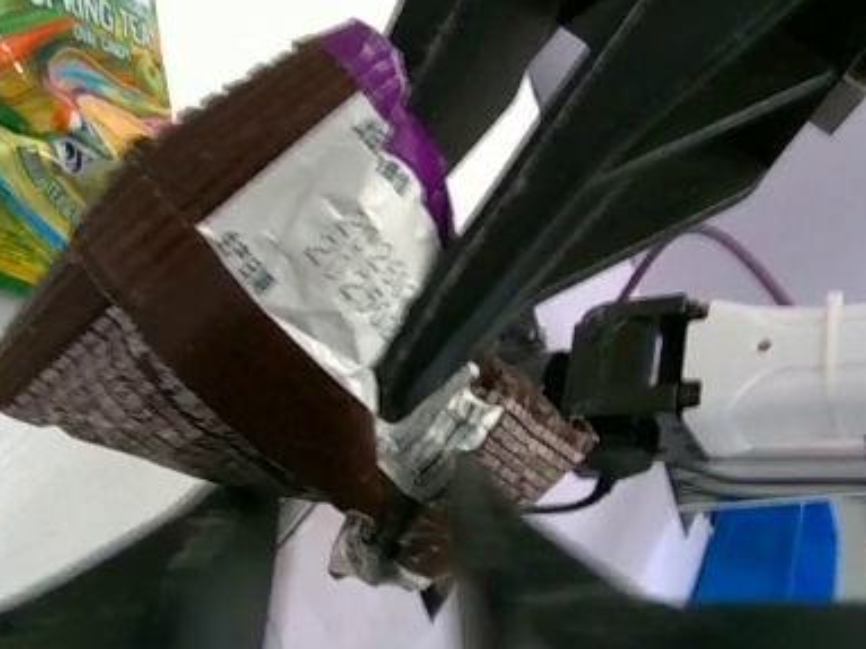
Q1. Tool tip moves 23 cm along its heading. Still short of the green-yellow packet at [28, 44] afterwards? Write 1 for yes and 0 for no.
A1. 0

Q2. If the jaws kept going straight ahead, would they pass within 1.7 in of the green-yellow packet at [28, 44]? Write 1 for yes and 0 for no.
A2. 0

